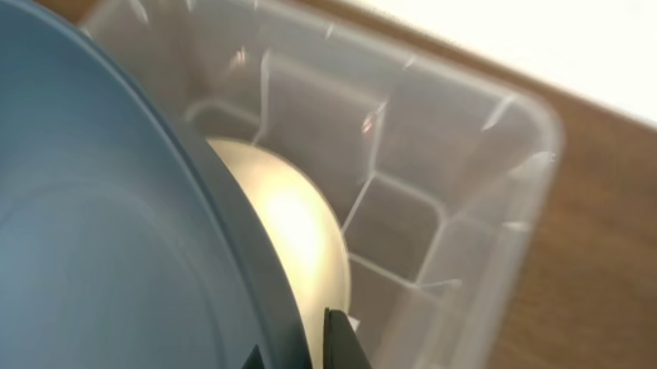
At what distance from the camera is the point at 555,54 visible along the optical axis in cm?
37.1

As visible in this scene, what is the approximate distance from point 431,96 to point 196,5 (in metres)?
0.17

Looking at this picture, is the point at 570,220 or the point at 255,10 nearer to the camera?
the point at 255,10

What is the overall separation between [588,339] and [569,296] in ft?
0.10

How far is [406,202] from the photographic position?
348 millimetres

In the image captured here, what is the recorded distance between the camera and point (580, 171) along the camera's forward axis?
14.55 inches

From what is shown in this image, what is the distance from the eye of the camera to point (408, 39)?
0.42 m

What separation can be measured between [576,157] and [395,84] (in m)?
0.22

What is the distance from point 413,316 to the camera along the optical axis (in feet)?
1.03

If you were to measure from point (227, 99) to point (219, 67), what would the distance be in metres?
0.04

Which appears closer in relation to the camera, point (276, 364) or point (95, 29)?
point (276, 364)

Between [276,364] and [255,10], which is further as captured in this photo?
[255,10]

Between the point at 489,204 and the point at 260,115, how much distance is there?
0.20 m

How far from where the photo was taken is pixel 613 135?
38.5cm

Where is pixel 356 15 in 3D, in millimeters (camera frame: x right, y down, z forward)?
(28, -176, 431)

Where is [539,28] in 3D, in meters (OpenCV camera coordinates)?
(0.176, -0.131, 0.357)

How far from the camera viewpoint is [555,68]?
0.38 metres

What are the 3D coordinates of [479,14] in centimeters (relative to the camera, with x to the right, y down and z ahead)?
(13.3, -15.1, 37.5)

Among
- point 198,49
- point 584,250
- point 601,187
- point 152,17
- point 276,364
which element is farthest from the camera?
point 601,187

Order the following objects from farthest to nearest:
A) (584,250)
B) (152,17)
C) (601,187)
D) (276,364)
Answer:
(601,187) → (584,250) → (152,17) → (276,364)

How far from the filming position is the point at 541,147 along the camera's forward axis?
0.724ft

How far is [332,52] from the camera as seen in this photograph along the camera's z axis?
9.83 inches

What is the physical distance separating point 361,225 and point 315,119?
0.09m
